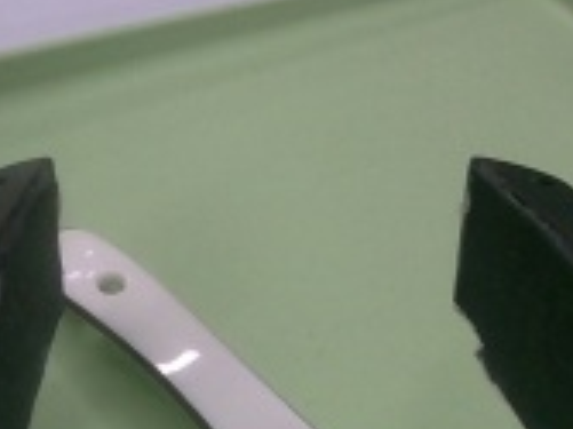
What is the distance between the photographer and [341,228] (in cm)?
19.6

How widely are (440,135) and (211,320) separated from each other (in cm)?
11.7

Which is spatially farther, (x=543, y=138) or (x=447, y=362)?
(x=543, y=138)

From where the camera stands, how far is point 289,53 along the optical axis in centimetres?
23.5

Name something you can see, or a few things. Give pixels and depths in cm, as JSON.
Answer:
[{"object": "spoon", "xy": [235, 416], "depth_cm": 11.7}]

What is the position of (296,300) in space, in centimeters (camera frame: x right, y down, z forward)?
(0.2, 1.9, 17.4)

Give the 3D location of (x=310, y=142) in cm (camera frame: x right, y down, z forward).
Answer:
(0.6, -2.0, 21.2)

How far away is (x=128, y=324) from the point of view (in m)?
0.125

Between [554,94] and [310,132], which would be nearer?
[310,132]

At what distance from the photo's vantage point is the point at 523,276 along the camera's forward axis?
0.294ft

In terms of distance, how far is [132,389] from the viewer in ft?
0.448

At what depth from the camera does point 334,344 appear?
6.74 inches

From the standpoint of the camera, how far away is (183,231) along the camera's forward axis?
17.1 centimetres

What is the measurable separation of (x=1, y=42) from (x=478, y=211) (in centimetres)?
14.0

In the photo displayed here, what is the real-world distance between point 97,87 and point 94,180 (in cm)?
3.1

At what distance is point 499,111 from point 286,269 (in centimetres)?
12.8

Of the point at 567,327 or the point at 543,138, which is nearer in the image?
the point at 567,327

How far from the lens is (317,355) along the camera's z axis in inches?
6.57
